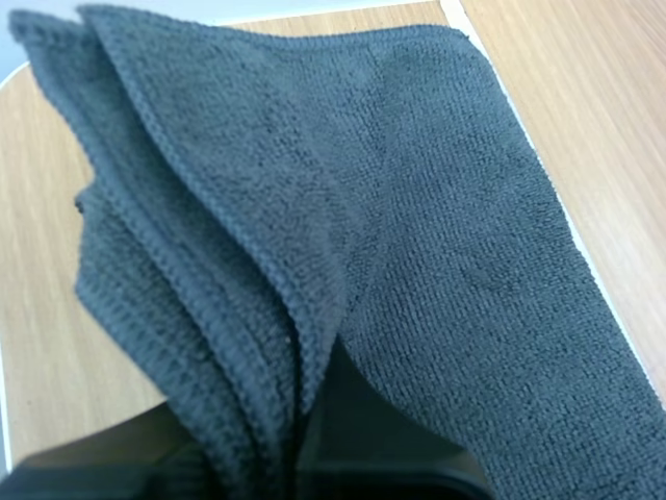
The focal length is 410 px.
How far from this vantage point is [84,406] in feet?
0.43

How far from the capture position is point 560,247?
168mm

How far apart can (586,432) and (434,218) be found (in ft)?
0.32

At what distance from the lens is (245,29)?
18.2 cm

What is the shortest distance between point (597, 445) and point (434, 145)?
13.1 cm

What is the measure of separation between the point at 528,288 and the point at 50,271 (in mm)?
180

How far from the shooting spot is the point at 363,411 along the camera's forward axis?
71mm

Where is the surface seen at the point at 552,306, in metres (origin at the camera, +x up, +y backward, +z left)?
(-0.024, -0.160, -0.084)

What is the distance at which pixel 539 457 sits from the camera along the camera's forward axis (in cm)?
14.2

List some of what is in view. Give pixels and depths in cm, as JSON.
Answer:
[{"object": "towel", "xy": [416, 259], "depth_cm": 16.0}]

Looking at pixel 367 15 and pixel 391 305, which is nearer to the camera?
pixel 391 305

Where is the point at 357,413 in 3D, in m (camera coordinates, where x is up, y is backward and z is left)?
(-0.029, -0.070, -0.003)

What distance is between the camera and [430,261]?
16.0 centimetres

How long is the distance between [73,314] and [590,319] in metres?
0.19

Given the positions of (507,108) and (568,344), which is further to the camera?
(507,108)

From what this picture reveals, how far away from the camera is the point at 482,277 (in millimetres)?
161

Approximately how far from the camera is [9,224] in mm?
146

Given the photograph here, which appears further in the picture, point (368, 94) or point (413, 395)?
point (368, 94)
